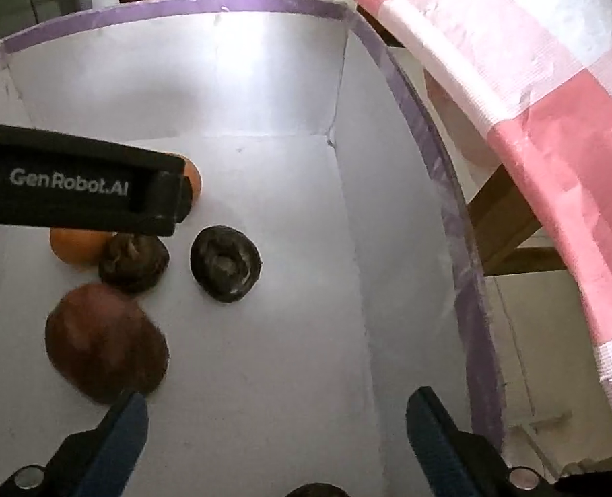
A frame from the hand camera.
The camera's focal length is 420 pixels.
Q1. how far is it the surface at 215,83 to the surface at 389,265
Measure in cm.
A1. ~17.7 centimetres.

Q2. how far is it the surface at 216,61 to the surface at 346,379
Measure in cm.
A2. ~21.7 centimetres.

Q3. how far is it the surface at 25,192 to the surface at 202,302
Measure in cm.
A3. ~16.3 centimetres.

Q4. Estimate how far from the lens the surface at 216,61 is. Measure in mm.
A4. ~256 millimetres.

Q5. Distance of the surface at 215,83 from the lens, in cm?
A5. ~26.9 centimetres.

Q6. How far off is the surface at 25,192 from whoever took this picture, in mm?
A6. ~76 millimetres.

